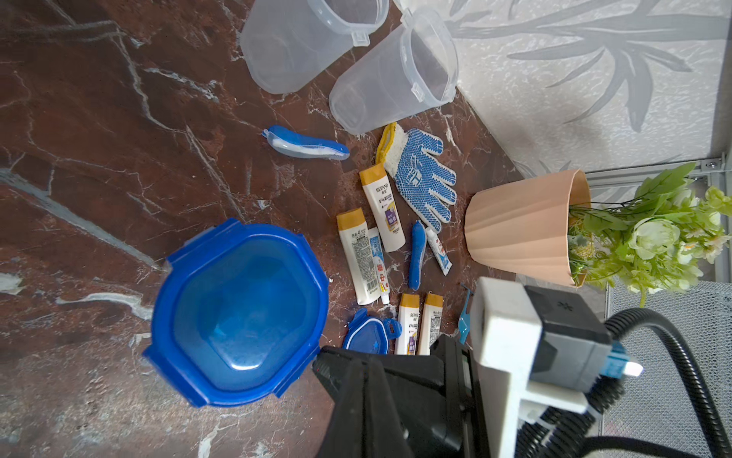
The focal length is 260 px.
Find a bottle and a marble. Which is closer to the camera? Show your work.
Bottle: pixel (374, 180), depth: about 35.3 cm
Marble: pixel (138, 156), depth: about 21.2 cm
Compare the depths: 21.2 < 35.3
Closer to the camera: marble
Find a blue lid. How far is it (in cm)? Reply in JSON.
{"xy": [370, 334], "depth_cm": 37.3}
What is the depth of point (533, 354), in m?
0.106
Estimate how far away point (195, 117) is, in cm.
23.7
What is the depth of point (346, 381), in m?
0.082
